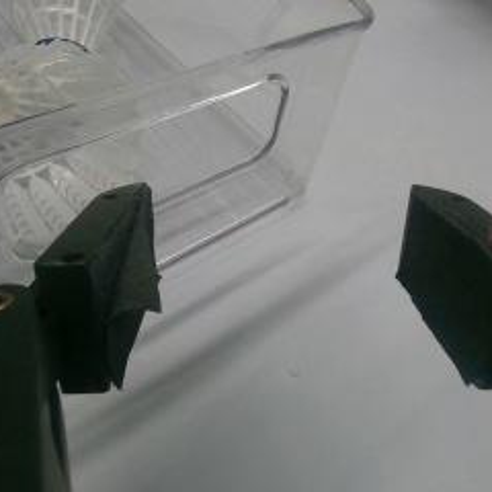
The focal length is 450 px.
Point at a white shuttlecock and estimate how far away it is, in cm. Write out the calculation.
Pixel: (70, 19)
Edges: (15, 25), (109, 25)
Size in pixels = 109 - 15 = 94 px
Real size ≈ 3.8 cm
Distance = focal length * real size / size in pixels = 450 * 3.8 / 94 = 18.2 cm
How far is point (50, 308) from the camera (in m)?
0.07
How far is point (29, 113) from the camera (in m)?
0.16
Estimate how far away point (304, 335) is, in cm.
15.5
